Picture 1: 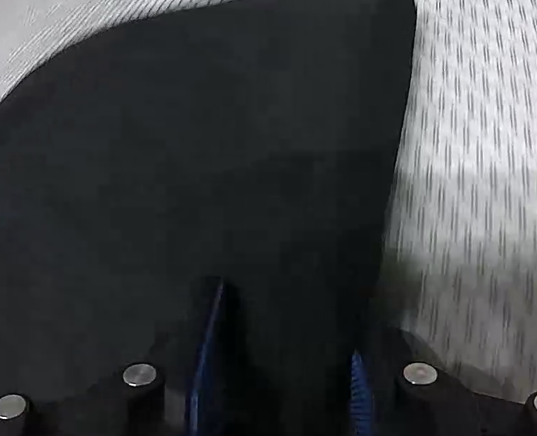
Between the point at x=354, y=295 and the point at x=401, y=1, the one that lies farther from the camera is the point at x=401, y=1.
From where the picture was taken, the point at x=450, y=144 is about 123 mm away.
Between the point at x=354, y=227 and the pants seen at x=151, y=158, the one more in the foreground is the point at x=354, y=227.
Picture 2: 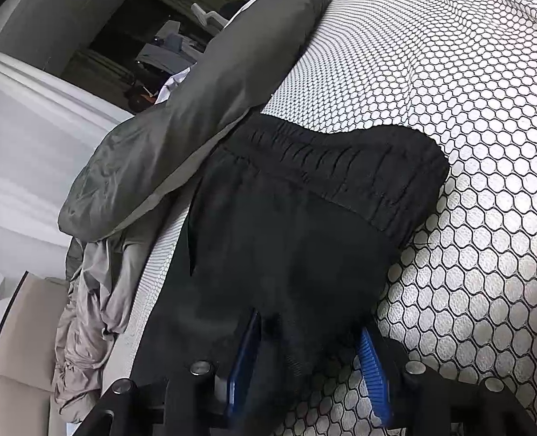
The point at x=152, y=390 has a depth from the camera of 70 mm.
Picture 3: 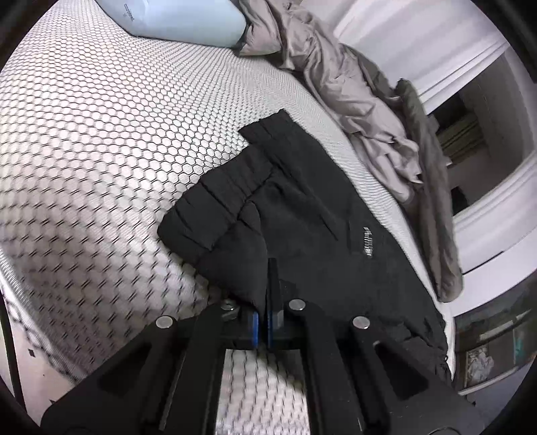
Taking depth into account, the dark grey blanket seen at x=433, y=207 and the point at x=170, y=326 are 857 mm apart.
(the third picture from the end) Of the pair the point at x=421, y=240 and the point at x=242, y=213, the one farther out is the point at x=242, y=213.
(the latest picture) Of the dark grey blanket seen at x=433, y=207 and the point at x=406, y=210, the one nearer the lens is the dark grey blanket seen at x=433, y=207.
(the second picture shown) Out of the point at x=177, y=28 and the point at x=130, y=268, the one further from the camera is the point at x=177, y=28.
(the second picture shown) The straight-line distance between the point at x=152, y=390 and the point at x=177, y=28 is 4579 mm.
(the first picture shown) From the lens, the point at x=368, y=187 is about 127 mm away.
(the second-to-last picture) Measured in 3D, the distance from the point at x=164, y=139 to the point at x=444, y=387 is 516 mm.
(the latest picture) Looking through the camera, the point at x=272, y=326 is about 72 mm away.
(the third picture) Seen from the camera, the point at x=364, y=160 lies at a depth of 614 mm.
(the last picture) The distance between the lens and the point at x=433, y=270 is 607 mm.
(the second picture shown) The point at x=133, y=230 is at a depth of 714 mm.
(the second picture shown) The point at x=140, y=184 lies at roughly 510 mm from the camera.
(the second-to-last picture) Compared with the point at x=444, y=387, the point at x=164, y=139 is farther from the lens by 409 mm.
